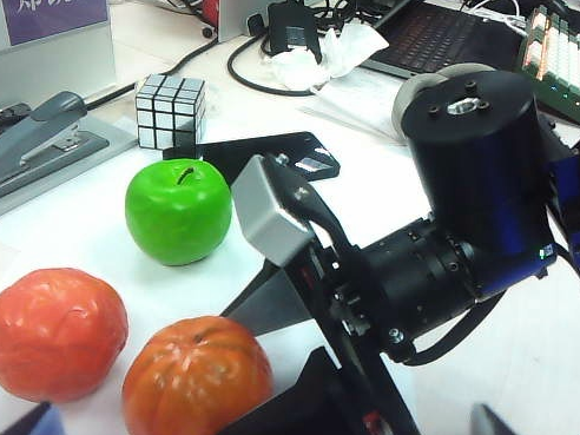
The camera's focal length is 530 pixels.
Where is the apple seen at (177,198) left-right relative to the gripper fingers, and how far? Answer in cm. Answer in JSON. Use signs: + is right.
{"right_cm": -9.1}
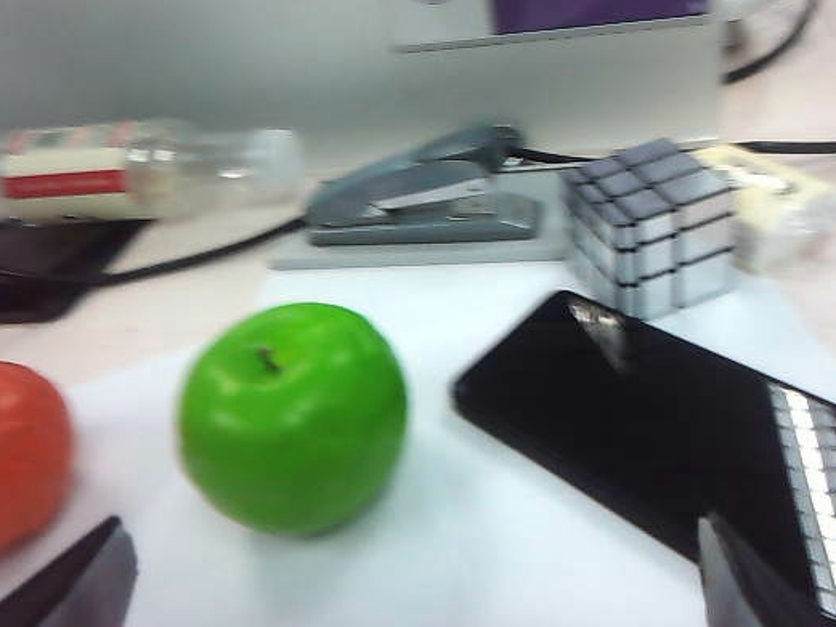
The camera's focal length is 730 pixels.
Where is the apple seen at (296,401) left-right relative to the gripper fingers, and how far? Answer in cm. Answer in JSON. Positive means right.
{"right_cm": -5.2}
